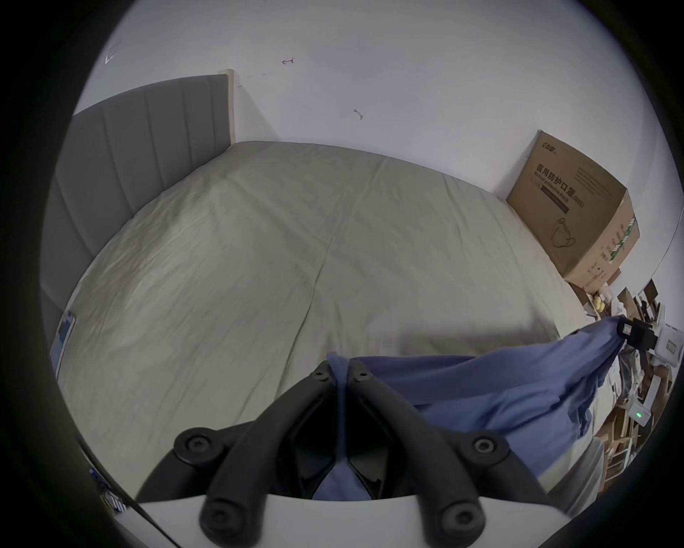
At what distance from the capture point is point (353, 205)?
446 mm

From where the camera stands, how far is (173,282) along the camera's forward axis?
245 mm

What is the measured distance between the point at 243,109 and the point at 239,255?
0.866 meters

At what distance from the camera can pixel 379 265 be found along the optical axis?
0.335 m

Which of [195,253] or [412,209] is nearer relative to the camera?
[195,253]

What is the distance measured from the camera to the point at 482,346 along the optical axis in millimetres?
259

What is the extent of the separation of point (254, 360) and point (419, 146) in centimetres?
100.0

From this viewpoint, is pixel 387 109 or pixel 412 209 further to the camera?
pixel 387 109

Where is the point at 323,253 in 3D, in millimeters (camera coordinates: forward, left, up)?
(330, 31, 35)

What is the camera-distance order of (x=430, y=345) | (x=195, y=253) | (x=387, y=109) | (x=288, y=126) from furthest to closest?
(x=288, y=126), (x=387, y=109), (x=195, y=253), (x=430, y=345)

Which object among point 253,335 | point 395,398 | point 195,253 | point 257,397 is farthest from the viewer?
point 195,253

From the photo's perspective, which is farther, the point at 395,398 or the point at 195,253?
the point at 195,253

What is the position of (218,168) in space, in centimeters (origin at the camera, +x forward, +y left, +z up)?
(52.9, 41.3, 35.2)

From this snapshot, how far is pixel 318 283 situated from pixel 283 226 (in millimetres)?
146

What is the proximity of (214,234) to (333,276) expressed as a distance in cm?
23.8

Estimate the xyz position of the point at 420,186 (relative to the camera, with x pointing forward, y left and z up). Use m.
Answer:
(0.616, -0.267, 0.302)

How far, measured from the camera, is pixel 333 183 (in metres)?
0.508

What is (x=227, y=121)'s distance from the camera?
634 millimetres

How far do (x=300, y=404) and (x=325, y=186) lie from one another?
510 millimetres

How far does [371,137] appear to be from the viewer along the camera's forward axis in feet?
2.504

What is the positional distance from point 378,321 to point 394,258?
0.439ft

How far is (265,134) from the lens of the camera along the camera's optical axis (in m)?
0.761

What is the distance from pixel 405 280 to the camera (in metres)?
0.321
